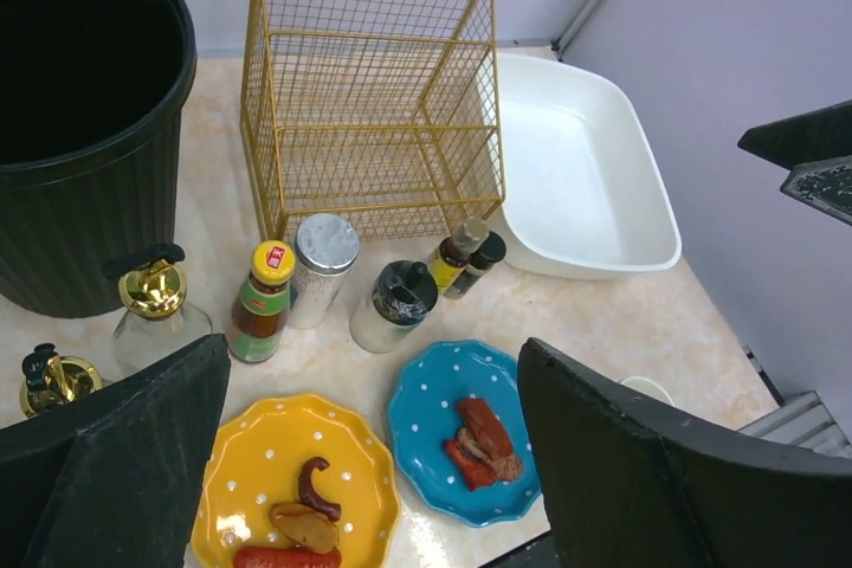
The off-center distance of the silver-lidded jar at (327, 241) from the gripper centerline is 1.4 inches to the left.
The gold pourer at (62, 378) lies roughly 6.2 inches from the fingertips.
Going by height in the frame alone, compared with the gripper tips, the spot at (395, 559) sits lower.
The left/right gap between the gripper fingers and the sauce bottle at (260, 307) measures 3.5 inches to the left.
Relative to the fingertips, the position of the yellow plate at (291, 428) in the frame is lower.
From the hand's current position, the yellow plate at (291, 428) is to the left.
